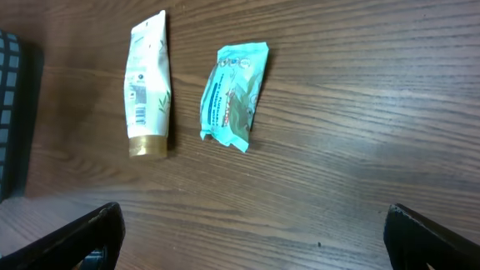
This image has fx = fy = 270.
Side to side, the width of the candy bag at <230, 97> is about 6.4 centimetres.
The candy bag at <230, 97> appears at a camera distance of 29.7 centimetres.
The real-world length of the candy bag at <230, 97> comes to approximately 12.0 centimetres.
